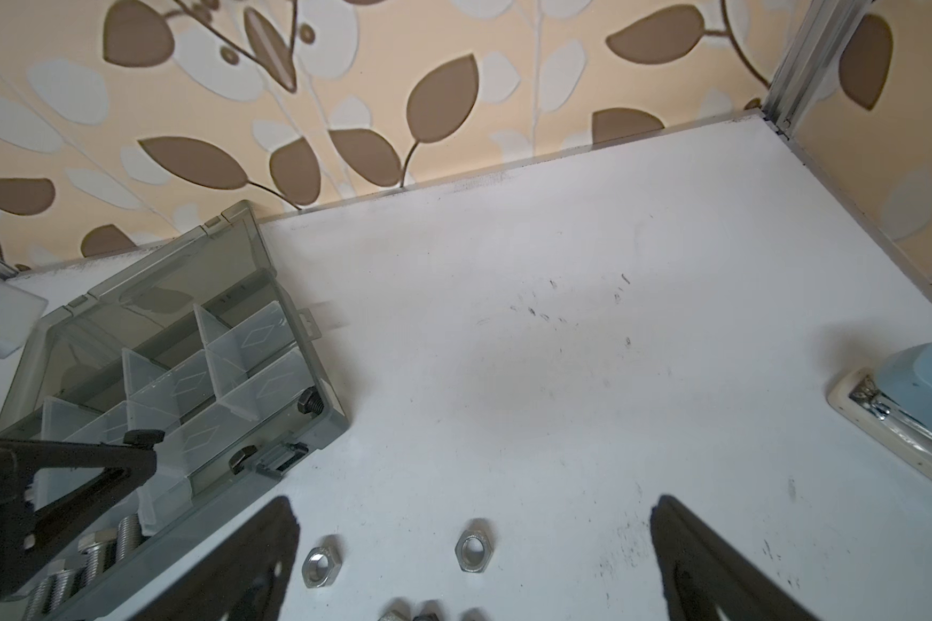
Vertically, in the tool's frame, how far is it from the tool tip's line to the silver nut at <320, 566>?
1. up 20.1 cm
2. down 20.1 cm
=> 2
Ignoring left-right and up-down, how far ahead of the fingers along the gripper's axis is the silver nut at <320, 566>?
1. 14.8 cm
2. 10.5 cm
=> 2
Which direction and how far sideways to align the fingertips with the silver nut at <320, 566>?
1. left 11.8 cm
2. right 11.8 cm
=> 1
